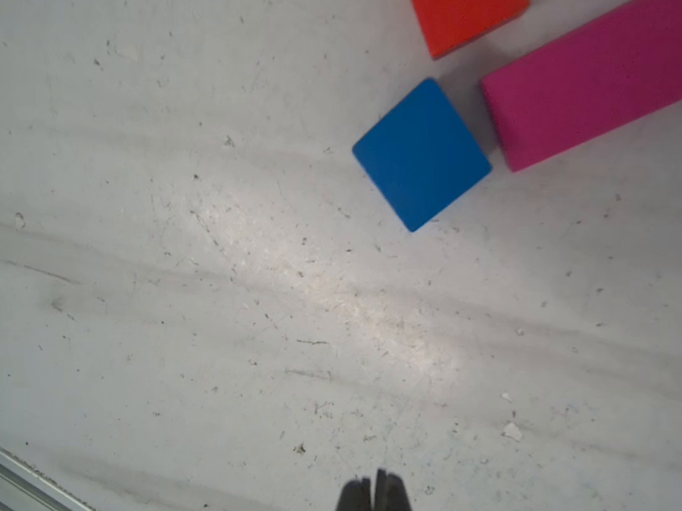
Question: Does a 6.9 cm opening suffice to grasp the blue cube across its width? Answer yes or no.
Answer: yes

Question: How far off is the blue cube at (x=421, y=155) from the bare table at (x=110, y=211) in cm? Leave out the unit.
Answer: 13.6

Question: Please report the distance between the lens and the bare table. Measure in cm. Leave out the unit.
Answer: 17.8

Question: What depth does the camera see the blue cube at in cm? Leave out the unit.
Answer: 12.3

